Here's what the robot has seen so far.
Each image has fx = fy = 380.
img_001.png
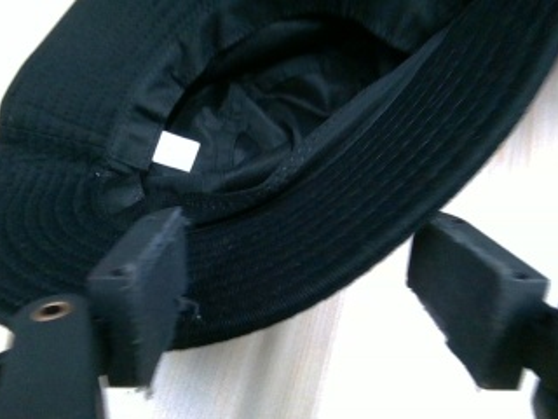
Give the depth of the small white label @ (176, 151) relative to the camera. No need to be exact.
It's 26 cm away.
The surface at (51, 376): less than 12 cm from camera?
yes
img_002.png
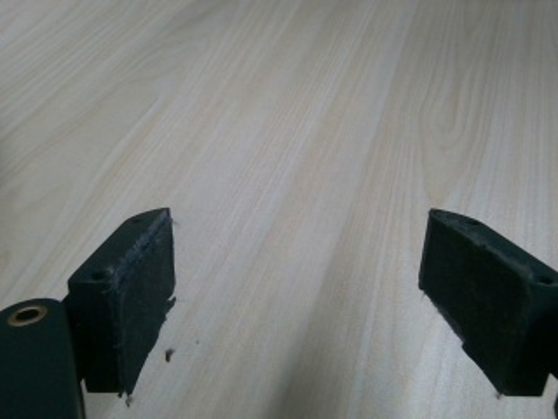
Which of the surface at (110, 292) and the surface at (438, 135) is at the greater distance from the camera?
Looks like the surface at (438, 135).
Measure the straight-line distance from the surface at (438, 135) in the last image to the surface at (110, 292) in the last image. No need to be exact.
Straight line: 19 cm.
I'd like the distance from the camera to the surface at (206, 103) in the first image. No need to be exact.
Its depth is about 28 cm.
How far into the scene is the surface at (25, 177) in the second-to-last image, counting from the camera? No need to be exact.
21 cm or so.
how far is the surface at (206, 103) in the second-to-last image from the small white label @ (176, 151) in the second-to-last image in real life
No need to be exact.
Roughly 4 cm.
